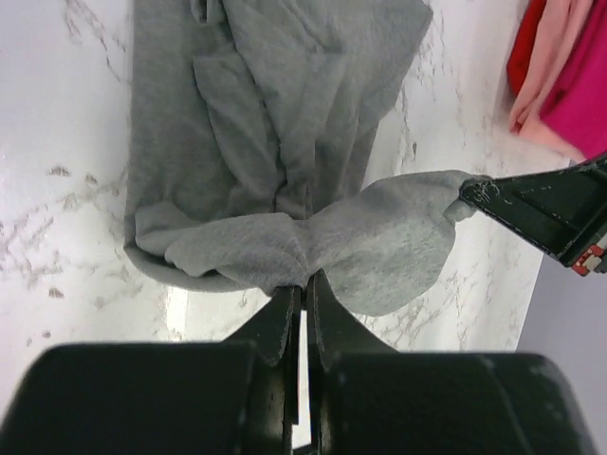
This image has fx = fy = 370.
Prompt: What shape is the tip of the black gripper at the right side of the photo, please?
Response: Narrow and tapered.

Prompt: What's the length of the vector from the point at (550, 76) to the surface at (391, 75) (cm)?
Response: 23.0

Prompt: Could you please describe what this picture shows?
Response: A black gripper is over a crumpled piece of grey fabric on a pale speckled surface, while another black gripper on the right holds part of the fabric and some red and pink fabrics lie in the top right corner.

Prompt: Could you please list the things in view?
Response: There are grey fabric, red and pink fabrics, two black grippers and a pale speckled surface.

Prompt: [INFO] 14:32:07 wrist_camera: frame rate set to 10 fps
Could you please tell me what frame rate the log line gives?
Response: 10 fps

